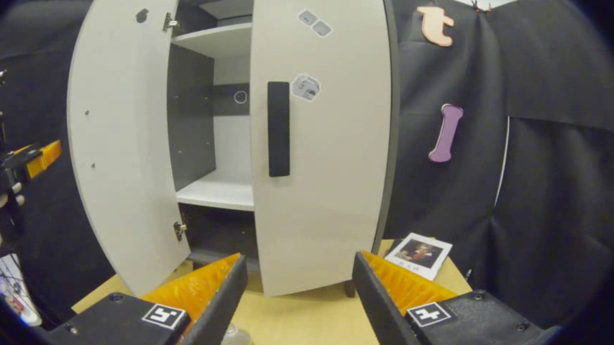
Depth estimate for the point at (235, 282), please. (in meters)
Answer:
The depth is 0.116 meters.
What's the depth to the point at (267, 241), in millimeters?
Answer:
Roughly 418 millimeters.
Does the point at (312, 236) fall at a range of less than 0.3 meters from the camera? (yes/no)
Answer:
No.
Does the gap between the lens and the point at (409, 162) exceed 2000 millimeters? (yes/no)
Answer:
No.
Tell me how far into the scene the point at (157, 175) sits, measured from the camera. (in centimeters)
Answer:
42.5 centimeters, roughly.
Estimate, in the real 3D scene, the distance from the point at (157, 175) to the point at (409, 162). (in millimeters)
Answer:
Best guess: 935 millimeters.
